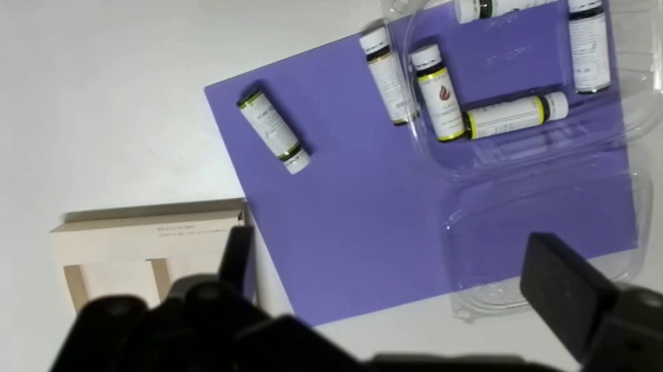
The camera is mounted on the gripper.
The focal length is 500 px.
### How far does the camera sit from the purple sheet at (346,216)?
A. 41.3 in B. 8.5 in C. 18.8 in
C.

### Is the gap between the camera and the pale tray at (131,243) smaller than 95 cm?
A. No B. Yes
B.

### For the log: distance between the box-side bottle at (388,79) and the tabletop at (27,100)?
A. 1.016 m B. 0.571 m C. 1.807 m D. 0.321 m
D.

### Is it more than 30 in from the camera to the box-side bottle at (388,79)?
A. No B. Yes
A.

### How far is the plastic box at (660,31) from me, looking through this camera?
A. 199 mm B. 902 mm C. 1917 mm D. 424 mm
D.

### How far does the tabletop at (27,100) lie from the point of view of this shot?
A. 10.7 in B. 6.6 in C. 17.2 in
C.

